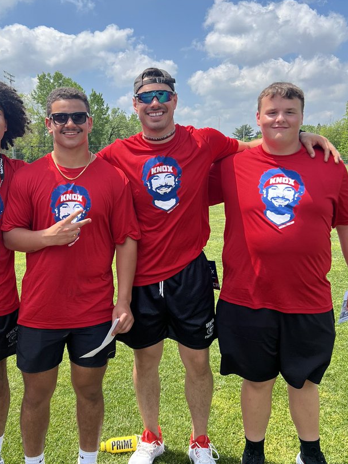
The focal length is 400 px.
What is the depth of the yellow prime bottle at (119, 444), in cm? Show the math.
Opposite edges: (99, 447), (138, 442)
Physical size ~ 28.5 cm
Size in the image = sqrt((138 - 99)**2 + (447 - 442)**2) = 39 px
Distance = focal length * physical size / size in the image = 400 * 28.5 / 39 = 292.3 cm
